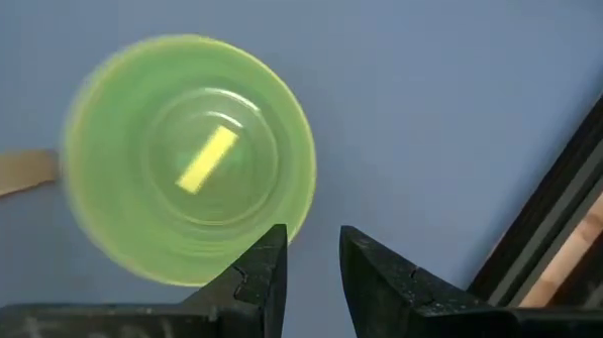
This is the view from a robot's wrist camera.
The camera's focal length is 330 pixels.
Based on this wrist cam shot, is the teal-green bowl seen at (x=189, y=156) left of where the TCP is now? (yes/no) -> yes
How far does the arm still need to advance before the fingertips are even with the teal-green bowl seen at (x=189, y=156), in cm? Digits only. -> 8.5
